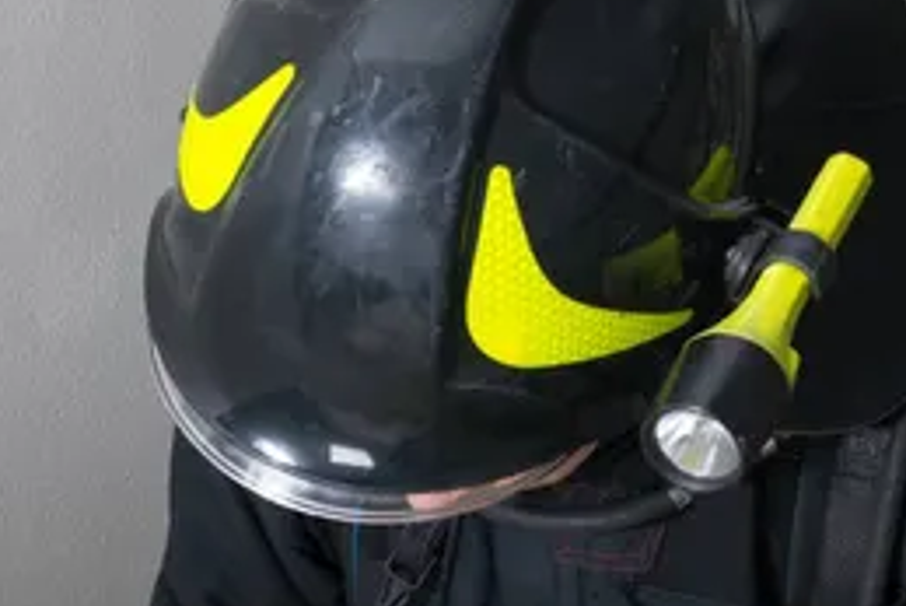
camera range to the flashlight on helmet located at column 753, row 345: 1.74 meters
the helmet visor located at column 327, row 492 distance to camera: 1.82 meters
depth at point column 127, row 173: 2.37 meters
